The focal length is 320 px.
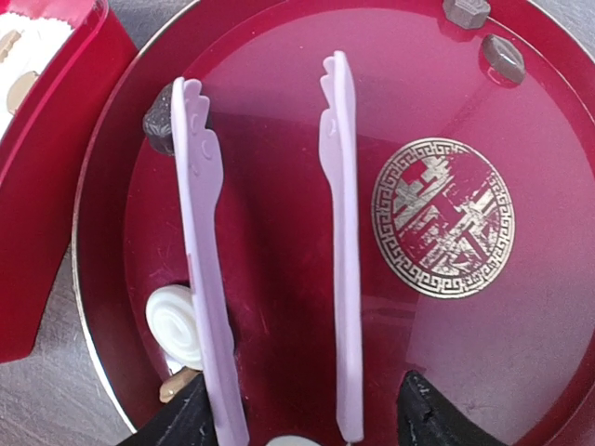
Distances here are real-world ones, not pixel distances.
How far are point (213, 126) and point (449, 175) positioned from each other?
0.344 feet

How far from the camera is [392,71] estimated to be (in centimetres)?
13.6

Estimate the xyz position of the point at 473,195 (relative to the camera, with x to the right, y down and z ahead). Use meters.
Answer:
(0.075, -0.011, 0.124)

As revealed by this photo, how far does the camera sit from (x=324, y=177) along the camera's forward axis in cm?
12.6

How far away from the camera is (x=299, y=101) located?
13.2 cm

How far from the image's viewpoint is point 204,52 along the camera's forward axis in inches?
5.36

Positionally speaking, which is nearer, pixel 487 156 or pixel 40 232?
pixel 40 232

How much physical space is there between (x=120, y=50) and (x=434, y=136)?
0.142 meters

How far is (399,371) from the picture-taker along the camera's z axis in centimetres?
11.2

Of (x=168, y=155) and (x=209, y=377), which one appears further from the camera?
(x=168, y=155)

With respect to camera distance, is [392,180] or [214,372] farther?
[392,180]

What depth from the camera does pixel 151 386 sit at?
0.103 m

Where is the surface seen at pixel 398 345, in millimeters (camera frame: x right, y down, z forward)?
(38, 49, 114)

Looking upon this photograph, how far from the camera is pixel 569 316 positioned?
11.4 centimetres

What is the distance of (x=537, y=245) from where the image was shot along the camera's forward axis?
12.0 cm

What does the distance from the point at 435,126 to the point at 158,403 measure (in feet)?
0.545

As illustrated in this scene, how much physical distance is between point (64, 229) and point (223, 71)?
0.348ft

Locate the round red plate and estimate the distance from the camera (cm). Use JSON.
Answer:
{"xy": [521, 280], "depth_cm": 11.7}
